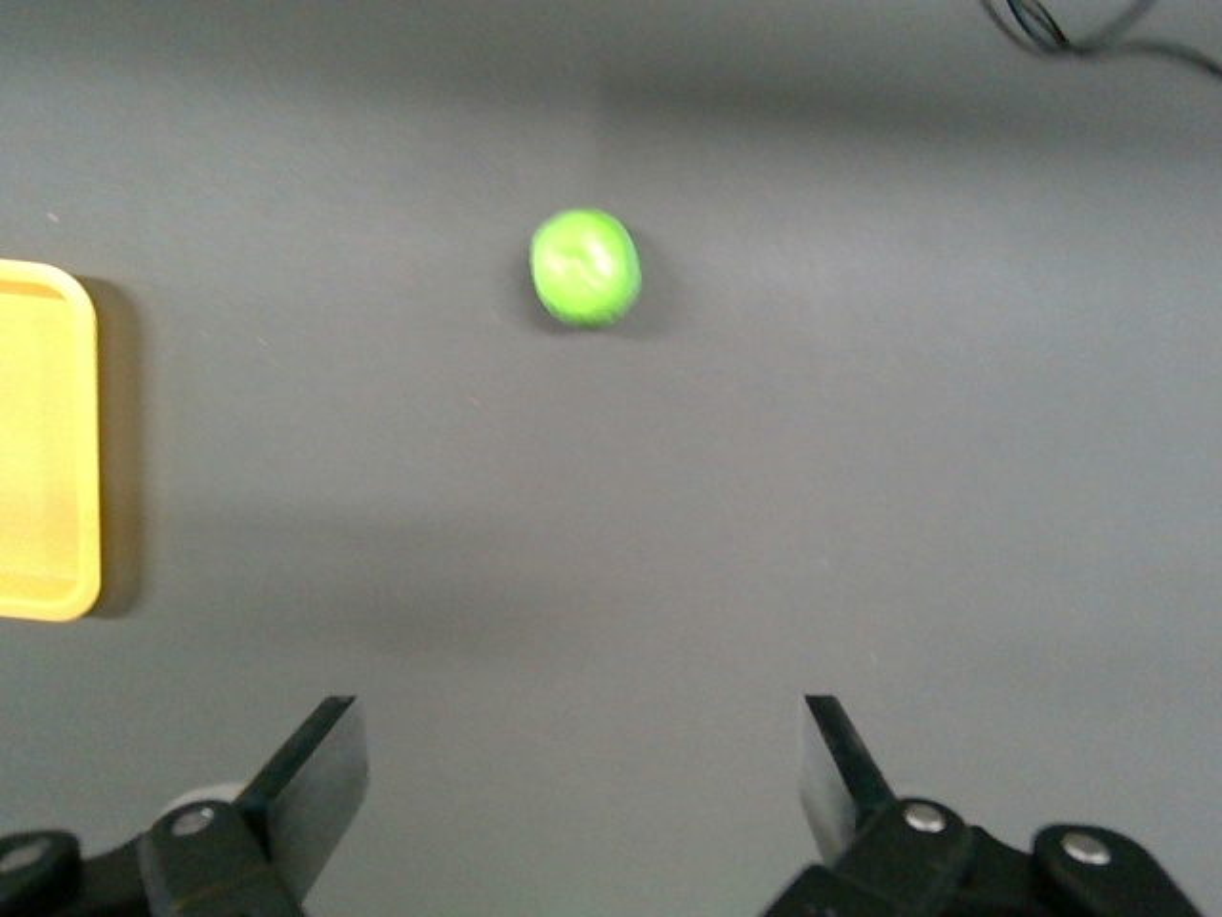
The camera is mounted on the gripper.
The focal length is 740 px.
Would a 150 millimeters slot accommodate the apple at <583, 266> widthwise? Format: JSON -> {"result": true}
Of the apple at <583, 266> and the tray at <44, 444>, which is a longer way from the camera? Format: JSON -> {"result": "tray"}
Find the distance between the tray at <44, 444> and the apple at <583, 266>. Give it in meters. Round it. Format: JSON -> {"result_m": 0.44}
